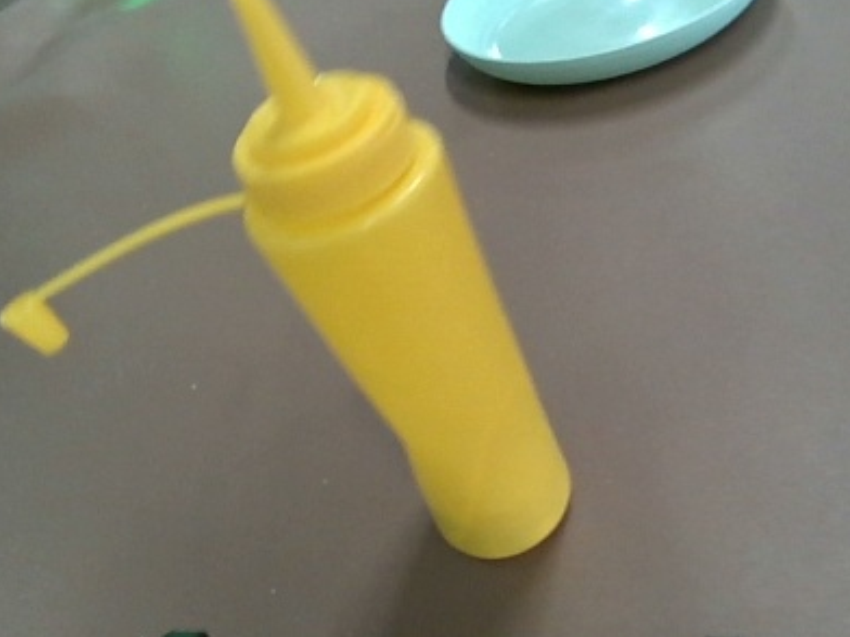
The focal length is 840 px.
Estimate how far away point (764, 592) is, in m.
0.234
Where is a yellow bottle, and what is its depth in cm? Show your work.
Position in the image: (402, 323)
Opposite edges: (304, 313), (465, 210)
Span in pixels = √((465 − 304)² + (313 − 210)²) = 191 px
Actual span ≈ 4.2 cm
Distance = focal length × actual span / span in pixels = 840 × 4.2 / 191 = 18.5 cm
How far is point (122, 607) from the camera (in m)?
0.295
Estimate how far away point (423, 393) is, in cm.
20.2
